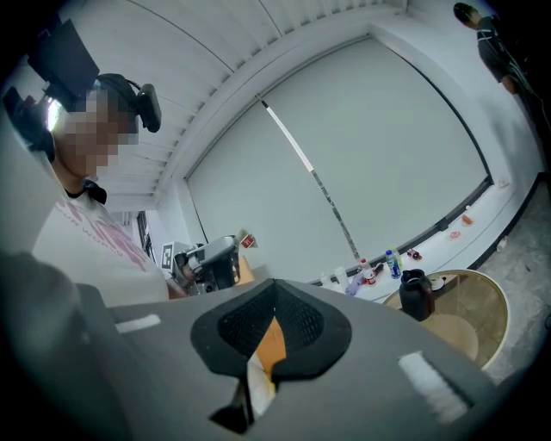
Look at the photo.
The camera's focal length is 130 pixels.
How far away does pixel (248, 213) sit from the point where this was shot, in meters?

1.417

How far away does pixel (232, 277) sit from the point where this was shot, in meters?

0.248

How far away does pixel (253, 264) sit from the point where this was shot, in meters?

1.439

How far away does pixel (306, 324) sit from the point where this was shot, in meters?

0.066

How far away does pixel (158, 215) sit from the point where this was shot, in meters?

2.326

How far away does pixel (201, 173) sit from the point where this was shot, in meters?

1.783

